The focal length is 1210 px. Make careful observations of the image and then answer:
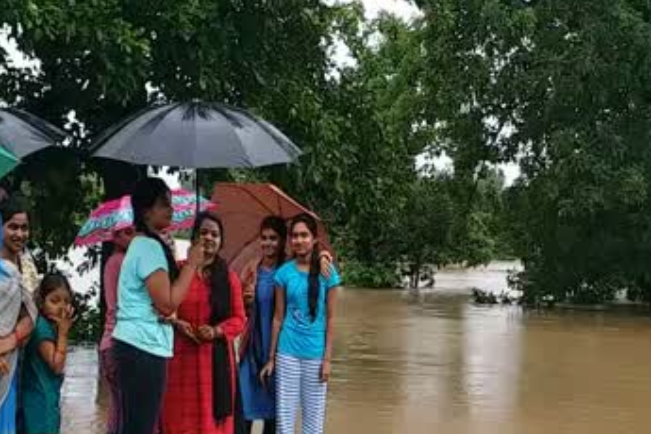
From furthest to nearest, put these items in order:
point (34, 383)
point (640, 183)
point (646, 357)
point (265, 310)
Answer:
point (640, 183), point (646, 357), point (265, 310), point (34, 383)

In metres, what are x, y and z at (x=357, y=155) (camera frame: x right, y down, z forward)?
(0.37, -0.70, 13.86)

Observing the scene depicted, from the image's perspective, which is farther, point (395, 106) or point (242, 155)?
point (395, 106)

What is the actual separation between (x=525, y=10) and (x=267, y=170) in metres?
14.4

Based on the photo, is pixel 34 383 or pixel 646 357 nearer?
pixel 34 383

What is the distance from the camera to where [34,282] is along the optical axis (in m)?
7.29

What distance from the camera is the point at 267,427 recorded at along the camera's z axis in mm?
8363

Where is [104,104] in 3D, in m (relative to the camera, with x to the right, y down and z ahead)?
(-2.20, -1.12, 12.33)

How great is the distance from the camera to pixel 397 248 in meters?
39.5

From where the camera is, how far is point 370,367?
17.2 metres

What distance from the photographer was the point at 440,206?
3533 cm

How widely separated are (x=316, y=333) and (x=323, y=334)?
0.07m

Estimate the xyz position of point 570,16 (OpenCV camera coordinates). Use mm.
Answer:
(5708, -4675, 27949)

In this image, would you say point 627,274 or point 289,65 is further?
point 627,274

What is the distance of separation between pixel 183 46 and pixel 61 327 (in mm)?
5230

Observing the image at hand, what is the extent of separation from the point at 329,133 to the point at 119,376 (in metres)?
6.92

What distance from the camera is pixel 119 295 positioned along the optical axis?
6587 millimetres

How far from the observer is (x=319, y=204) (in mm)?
14074

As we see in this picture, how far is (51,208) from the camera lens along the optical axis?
489 inches

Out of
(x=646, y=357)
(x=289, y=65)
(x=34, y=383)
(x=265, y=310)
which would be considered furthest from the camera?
(x=646, y=357)

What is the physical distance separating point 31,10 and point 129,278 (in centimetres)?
369

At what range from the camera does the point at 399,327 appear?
81.6 ft

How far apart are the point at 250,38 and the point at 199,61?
3.28 ft
